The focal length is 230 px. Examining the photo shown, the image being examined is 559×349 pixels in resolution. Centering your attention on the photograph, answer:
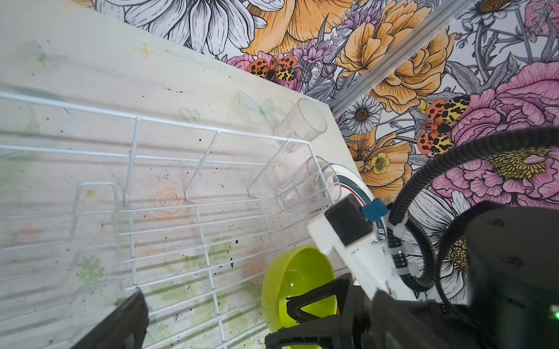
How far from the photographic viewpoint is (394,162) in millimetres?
718

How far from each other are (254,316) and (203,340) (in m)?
0.073

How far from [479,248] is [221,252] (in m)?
0.268

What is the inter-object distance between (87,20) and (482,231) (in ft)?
1.730

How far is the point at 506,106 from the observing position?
55.8 centimetres

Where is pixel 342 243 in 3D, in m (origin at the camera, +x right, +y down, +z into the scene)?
(0.049, 0.051, 0.186)

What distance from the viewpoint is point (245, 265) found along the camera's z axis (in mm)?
326

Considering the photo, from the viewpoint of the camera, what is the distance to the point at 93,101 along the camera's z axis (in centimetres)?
28.7

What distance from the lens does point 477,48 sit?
59.6cm

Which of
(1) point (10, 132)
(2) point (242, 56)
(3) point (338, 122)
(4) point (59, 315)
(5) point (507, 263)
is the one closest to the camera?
(5) point (507, 263)

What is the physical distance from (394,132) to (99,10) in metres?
0.759

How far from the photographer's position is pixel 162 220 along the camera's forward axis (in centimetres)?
27.8

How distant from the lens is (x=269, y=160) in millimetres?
467

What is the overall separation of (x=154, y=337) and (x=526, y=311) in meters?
0.281

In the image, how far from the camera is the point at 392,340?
0.287 feet

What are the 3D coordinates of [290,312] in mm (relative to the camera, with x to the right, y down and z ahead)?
(11, 143, 254)

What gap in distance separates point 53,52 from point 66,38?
3.5 centimetres

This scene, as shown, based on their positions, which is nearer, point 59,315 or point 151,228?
point 59,315

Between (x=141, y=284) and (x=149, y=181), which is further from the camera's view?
(x=149, y=181)

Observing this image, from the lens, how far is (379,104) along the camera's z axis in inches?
29.84

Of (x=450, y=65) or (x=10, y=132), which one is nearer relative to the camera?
(x=10, y=132)

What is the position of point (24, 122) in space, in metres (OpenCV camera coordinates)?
(-0.280, -0.053, 0.227)

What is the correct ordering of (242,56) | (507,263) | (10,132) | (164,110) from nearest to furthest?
(507,263) → (10,132) → (164,110) → (242,56)
